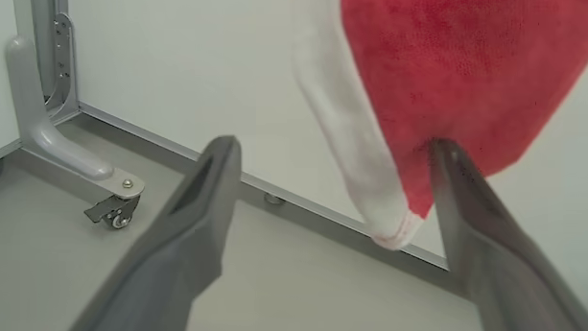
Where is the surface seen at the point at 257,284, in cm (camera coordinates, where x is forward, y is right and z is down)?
(73.0, -5.3, 17.7)

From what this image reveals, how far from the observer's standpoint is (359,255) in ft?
2.66

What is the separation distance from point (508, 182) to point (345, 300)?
0.976ft

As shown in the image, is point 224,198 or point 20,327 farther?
point 20,327

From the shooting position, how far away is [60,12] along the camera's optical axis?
76.2 centimetres

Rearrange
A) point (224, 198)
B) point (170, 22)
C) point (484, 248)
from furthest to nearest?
point (170, 22) → point (224, 198) → point (484, 248)

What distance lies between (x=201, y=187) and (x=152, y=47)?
2.285 ft

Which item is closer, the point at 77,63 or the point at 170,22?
the point at 170,22

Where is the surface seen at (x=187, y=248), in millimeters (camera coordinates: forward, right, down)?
(84, -18, 14)

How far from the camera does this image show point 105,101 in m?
0.83

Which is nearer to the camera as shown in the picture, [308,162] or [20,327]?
[20,327]

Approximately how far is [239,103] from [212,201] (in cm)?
64.6

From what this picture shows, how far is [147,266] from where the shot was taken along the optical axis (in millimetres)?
78

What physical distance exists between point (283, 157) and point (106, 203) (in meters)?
0.27

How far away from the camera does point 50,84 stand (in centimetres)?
82.2

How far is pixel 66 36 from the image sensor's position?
78.1cm

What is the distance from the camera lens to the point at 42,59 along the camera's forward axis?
2.591ft

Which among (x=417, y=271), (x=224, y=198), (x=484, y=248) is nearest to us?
(x=484, y=248)

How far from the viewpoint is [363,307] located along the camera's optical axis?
0.73m

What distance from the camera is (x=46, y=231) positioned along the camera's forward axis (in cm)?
73.5

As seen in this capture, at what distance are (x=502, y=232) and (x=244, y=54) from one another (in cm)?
63.2

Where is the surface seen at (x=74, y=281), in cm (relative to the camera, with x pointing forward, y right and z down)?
(67.8, -30.2, 15.9)
